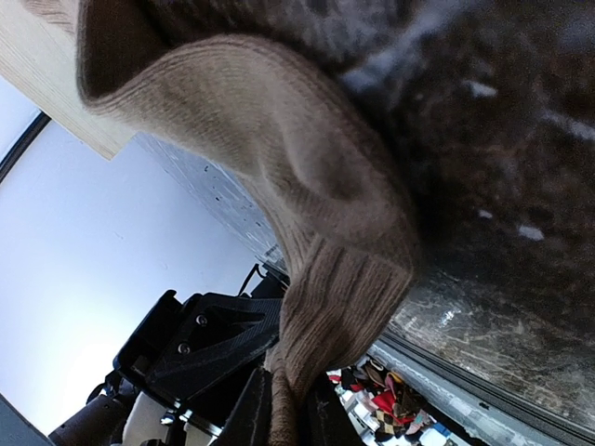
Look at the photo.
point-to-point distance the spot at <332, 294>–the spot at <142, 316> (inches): 32.8
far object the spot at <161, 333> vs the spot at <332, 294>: spot at <161, 333>
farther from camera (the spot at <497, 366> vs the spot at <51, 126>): spot at <51, 126>
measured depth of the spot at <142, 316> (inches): 30.3
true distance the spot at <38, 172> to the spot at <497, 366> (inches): 40.1
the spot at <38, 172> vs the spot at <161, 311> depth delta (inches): 20.9
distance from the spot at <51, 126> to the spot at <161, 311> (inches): 34.7
